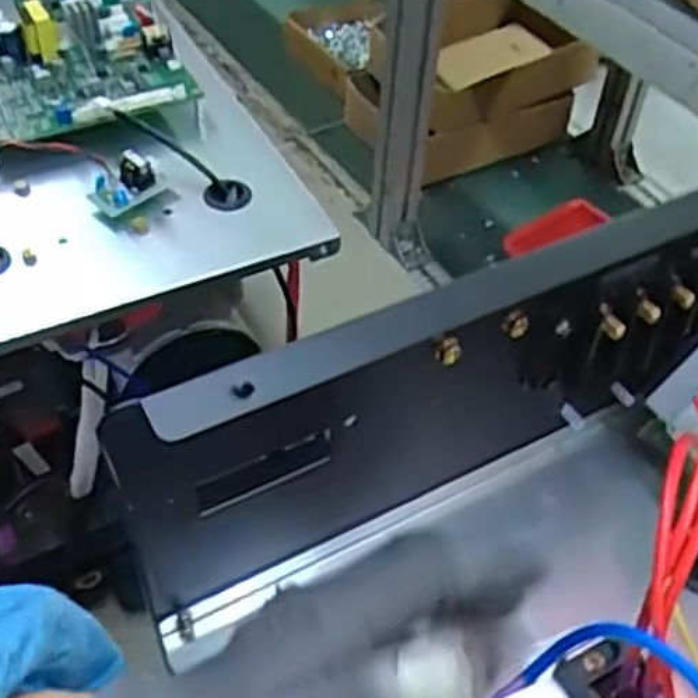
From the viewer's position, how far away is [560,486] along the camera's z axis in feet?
1.542

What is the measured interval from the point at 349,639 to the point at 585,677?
125mm

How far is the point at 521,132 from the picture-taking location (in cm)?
117.6

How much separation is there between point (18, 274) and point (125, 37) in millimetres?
227

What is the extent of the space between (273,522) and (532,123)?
933mm

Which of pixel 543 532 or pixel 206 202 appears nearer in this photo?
pixel 543 532

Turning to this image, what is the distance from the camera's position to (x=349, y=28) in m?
1.359

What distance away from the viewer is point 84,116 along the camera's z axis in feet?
1.934

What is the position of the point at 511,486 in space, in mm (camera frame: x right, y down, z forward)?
(81, 68, 450)

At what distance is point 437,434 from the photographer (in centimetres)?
38.1

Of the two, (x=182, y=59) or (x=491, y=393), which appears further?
(x=182, y=59)

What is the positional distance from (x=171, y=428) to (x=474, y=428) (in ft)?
0.546

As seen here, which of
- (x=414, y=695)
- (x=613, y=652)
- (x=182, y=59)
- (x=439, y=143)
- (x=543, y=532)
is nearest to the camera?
(x=414, y=695)

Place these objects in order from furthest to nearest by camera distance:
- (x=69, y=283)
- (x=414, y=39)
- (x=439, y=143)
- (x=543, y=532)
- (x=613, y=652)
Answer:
1. (x=439, y=143)
2. (x=414, y=39)
3. (x=69, y=283)
4. (x=543, y=532)
5. (x=613, y=652)

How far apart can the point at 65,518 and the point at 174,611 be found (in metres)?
0.330

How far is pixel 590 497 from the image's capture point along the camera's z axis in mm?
481

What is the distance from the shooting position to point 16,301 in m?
0.543

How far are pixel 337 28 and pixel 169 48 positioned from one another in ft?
2.552

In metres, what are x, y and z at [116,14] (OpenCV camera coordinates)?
(-0.178, -0.256, 0.681)

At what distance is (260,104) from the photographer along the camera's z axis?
1.284 m

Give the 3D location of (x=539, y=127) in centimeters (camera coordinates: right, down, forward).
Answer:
(25.5, -29.7, 118.9)

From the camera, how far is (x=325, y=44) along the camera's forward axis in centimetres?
134.3

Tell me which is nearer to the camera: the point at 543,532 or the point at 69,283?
the point at 543,532
